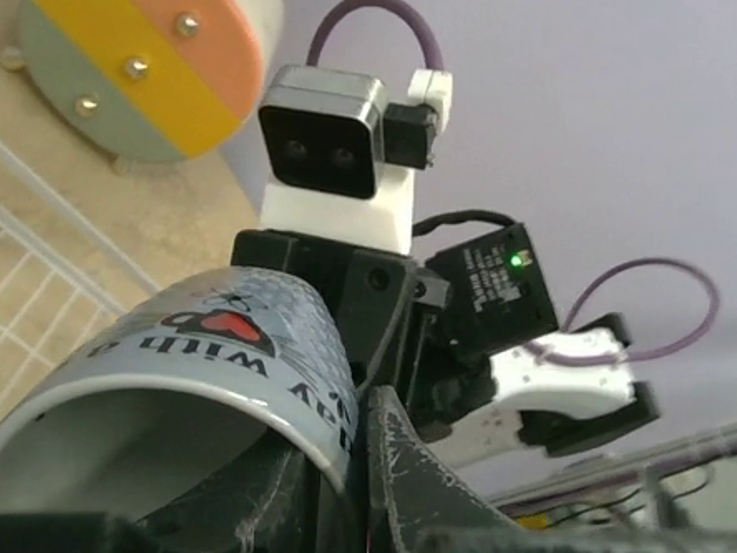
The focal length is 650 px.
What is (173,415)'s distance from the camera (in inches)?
5.95

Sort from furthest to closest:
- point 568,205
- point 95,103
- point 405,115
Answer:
1. point 568,205
2. point 95,103
3. point 405,115

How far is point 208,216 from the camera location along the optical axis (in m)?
0.884

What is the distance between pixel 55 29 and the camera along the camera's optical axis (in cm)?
64.2

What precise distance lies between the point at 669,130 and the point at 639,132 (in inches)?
1.40

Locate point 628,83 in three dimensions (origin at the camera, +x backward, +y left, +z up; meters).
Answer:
(-0.808, -0.327, 0.242)

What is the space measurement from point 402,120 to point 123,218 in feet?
1.962

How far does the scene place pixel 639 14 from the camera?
78.0cm

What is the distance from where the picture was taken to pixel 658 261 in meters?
0.849

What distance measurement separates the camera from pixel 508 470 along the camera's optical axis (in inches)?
40.58

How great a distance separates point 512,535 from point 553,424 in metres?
0.541

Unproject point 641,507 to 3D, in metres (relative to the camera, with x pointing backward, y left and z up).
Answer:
(-0.942, -0.408, -0.344)

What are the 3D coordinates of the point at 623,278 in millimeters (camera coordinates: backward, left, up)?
(-886, -354, -3)

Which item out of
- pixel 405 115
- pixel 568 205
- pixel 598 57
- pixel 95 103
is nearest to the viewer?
pixel 405 115

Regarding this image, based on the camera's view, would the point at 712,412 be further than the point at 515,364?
Yes

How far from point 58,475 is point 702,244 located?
0.873 metres

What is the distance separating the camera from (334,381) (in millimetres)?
125

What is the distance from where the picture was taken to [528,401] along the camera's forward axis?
440mm

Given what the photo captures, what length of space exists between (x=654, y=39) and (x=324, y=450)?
831 millimetres

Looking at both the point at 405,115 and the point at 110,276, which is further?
the point at 110,276

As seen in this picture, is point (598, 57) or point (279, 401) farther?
point (598, 57)

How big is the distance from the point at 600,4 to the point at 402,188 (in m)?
0.680

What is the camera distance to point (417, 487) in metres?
0.085
